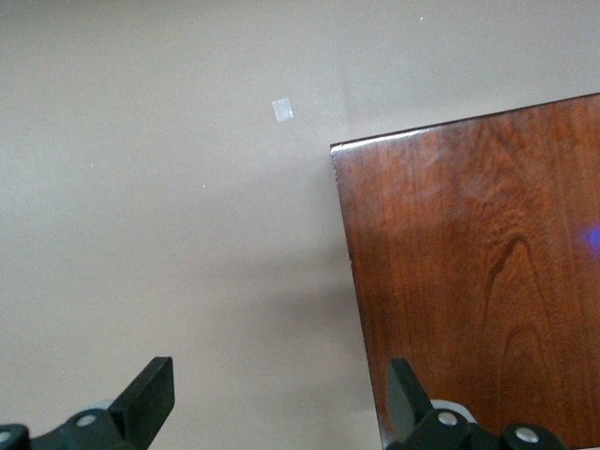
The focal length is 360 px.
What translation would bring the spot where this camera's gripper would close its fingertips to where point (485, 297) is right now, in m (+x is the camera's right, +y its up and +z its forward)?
(0.184, -0.003, 0.180)

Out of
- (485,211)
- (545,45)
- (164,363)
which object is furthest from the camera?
(545,45)

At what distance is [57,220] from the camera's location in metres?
0.590

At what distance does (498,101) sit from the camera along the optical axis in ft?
1.668

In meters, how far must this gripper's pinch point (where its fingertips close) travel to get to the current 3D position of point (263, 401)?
0.507

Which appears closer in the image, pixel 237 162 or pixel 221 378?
pixel 237 162

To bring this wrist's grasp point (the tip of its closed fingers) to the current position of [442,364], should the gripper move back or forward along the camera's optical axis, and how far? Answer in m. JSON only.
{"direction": "forward", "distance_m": 0.194}

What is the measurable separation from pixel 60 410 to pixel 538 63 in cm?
95.2

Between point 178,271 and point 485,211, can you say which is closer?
point 485,211

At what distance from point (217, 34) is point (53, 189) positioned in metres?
0.360

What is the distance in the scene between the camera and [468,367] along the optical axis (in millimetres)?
357

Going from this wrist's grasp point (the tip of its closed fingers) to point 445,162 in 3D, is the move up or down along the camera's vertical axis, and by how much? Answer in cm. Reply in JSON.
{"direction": "up", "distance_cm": 12.2}

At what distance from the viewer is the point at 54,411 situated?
2.124 ft

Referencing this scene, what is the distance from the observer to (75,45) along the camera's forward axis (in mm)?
543

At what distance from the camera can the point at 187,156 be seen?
21.90 inches

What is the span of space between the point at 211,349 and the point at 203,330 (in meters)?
0.035

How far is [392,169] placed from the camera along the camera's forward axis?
331mm

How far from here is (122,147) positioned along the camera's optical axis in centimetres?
56.2

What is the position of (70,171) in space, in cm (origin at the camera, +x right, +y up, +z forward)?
(-37.0, 9.2, 57.5)

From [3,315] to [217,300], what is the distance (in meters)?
0.386

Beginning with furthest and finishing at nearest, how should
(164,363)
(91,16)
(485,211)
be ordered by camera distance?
(91,16) → (485,211) → (164,363)

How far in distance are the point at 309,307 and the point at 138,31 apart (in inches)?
19.35

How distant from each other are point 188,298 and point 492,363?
1.455 ft

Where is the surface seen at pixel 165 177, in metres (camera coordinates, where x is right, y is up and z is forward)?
(-0.214, 0.080, 0.565)

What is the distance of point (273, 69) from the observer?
20.71 inches

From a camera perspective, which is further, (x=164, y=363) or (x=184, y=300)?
(x=184, y=300)

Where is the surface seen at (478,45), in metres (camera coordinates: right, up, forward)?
(0.243, 0.254, 0.499)
